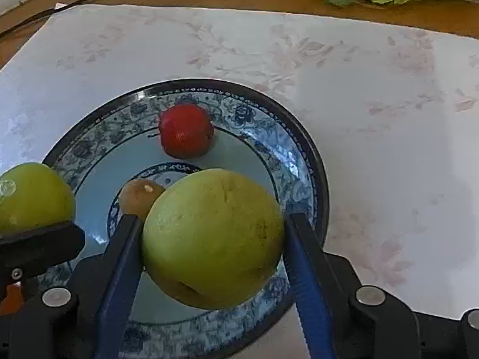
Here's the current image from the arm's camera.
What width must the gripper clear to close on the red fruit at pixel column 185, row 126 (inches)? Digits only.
1.2
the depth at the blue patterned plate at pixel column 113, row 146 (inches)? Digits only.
9.6
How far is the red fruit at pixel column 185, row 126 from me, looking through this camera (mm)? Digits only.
208
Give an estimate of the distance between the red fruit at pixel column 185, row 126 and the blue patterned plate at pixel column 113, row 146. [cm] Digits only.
6.3
